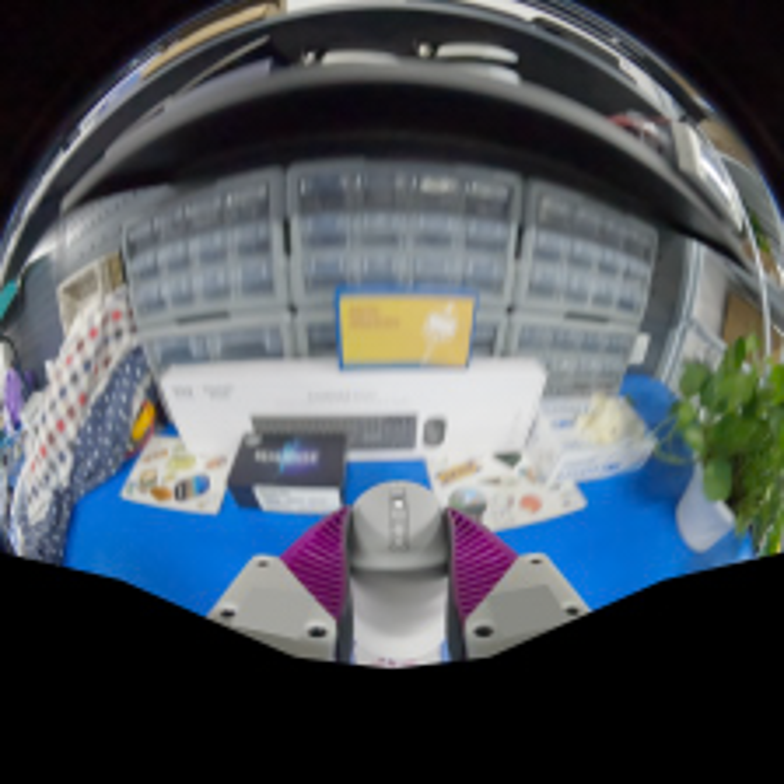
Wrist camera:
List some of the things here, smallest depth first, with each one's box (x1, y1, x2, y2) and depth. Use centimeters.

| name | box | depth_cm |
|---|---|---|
| clear plastic drawer cabinet | [287, 161, 522, 308] | 31.2 |
| clear plastic drawer cabinet | [122, 172, 287, 329] | 31.3 |
| yellow box | [336, 290, 476, 368] | 32.0 |
| black box | [228, 434, 346, 514] | 33.2 |
| clear plastic drawer cabinet | [514, 182, 658, 322] | 33.7 |
| white tissue box | [525, 402, 658, 483] | 34.8 |
| sticker sheet | [122, 434, 231, 514] | 36.0 |
| sticker sheet | [427, 455, 588, 532] | 37.1 |
| clear plastic drawer cabinet | [140, 312, 294, 374] | 38.0 |
| white keyboard box | [161, 357, 546, 462] | 38.1 |
| clear plastic drawer cabinet | [508, 315, 637, 396] | 42.8 |

